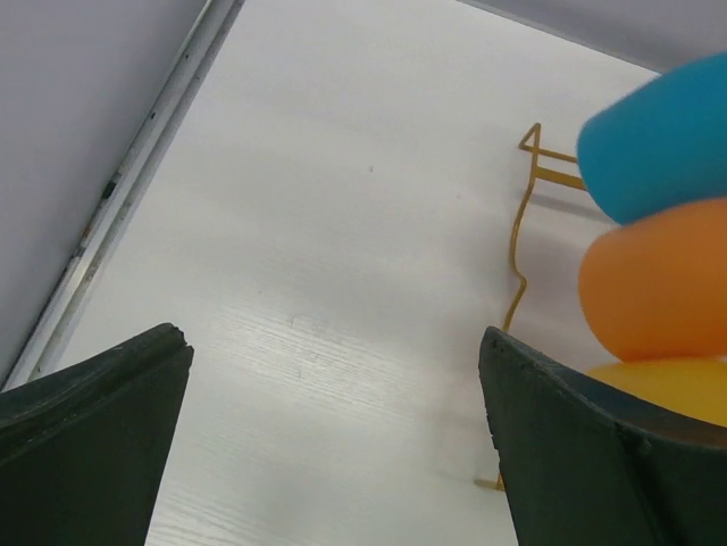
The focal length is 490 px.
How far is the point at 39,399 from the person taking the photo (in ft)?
0.281

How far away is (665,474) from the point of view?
6.2 centimetres

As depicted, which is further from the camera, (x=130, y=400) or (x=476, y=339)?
(x=476, y=339)

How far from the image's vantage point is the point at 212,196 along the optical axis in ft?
1.540

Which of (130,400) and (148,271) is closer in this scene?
(130,400)

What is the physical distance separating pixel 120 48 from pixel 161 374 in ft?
1.369

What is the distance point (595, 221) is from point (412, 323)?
0.225m

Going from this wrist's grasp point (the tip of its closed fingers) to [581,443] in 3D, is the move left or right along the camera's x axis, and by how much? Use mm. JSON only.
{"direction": "right", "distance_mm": 47}

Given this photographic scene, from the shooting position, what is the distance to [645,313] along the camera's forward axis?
24.7 centimetres

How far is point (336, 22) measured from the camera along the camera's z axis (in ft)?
1.792

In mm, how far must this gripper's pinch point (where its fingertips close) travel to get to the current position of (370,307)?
310

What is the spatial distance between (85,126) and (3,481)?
43.3 centimetres

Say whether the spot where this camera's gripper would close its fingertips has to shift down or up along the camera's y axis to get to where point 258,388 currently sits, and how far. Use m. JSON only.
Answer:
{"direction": "down", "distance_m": 0.082}

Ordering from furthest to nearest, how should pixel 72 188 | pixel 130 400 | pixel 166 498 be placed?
pixel 72 188 → pixel 166 498 → pixel 130 400

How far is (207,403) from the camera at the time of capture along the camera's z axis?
1.365 feet

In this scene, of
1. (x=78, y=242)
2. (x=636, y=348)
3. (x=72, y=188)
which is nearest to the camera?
(x=636, y=348)

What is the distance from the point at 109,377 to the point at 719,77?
0.282 meters

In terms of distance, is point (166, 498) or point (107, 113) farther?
point (107, 113)

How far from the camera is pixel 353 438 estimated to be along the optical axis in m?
0.424

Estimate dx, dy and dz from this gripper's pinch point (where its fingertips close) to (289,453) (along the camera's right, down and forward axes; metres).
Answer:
(-0.053, 0.135, 0.265)

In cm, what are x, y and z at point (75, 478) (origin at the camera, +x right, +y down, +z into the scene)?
(-5.3, 3.8, 8.8)

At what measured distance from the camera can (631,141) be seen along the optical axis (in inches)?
10.68

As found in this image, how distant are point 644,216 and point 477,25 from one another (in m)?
0.386

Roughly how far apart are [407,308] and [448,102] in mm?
233

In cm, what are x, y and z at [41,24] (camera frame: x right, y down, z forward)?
(-22.6, -17.4, 33.6)

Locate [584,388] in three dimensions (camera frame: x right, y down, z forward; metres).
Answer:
(0.043, 0.022, 0.096)

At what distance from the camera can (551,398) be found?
0.096m
